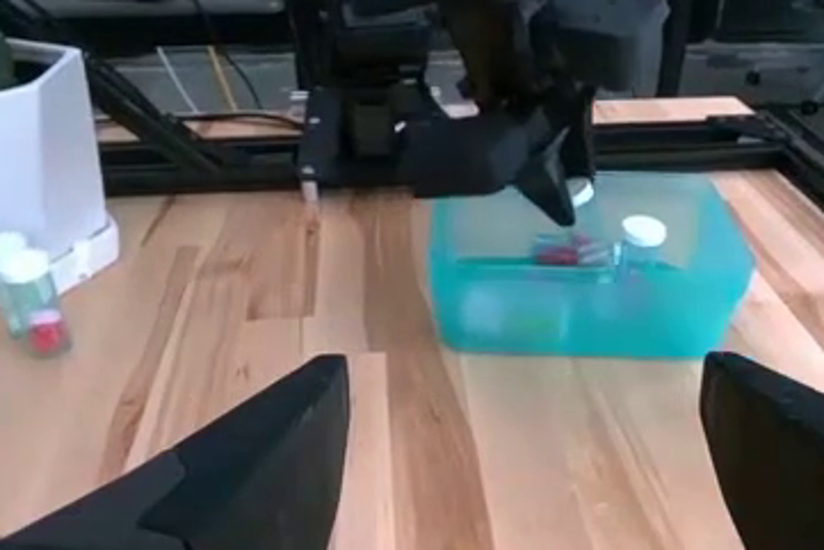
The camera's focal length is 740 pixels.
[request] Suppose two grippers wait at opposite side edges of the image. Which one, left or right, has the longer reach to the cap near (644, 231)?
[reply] Left.
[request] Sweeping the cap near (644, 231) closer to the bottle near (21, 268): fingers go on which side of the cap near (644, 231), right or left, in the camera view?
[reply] Right.
